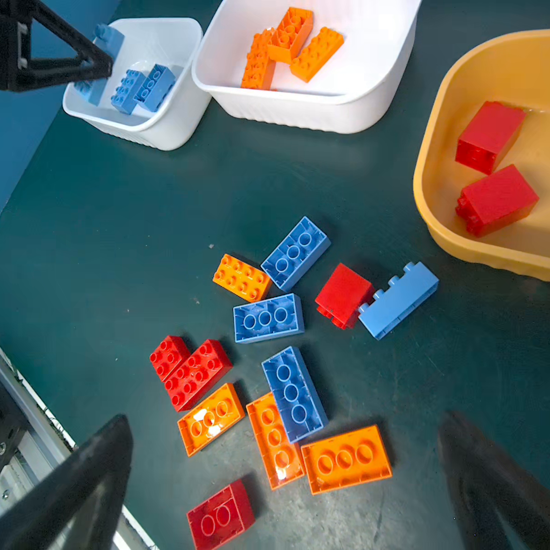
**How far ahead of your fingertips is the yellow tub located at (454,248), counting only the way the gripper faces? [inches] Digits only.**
5.9

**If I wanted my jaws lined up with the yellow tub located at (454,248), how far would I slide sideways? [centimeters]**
right 13.3

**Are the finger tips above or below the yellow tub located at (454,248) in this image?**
below

